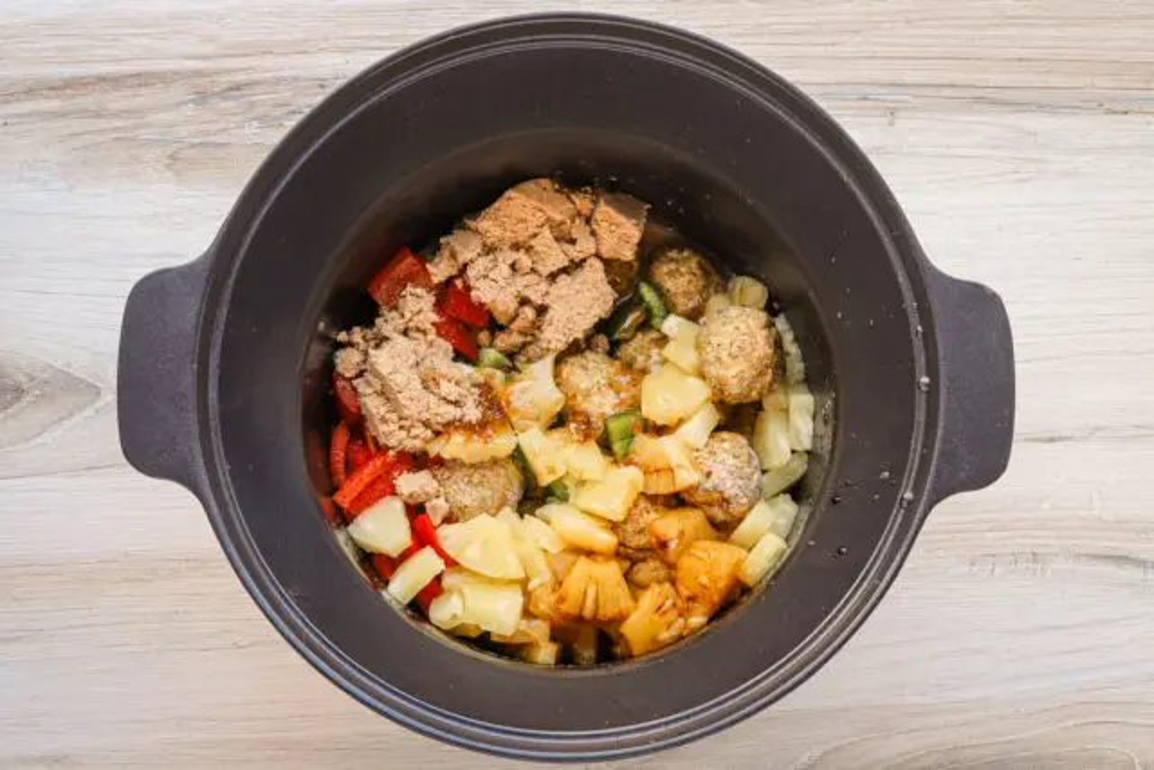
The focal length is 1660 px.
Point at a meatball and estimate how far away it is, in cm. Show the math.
Location: (738, 354)
Edges: (734, 307), (740, 403)
Size in pixels = √((740 - 734)² + (403 - 307)²) = 96 px
True size ≈ 3.2 cm
Depth = focal length × true size / size in pixels = 1660 × 3.2 / 96 = 55.3 cm
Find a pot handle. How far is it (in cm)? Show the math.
Location: (970, 385)
Edges: (969, 282), (974, 489)
Size in pixels = √((974 - 969)² + (489 - 282)²) = 207 px
True size ≈ 6.2 cm
Depth = focal length × true size / size in pixels = 1660 × 6.2 / 207 = 49.7 cm
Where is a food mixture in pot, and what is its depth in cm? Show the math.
Location: (568, 431)
Edges: (334, 363), (796, 504)
Size in pixels = √((796 - 334)² + (504 - 363)²) = 483 px
True size ≈ 16.1 cm
Depth = focal length × true size / size in pixels = 1660 × 16.1 / 483 = 55.3 cm
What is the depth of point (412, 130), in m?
0.532
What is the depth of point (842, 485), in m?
0.541
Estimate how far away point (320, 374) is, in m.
0.558
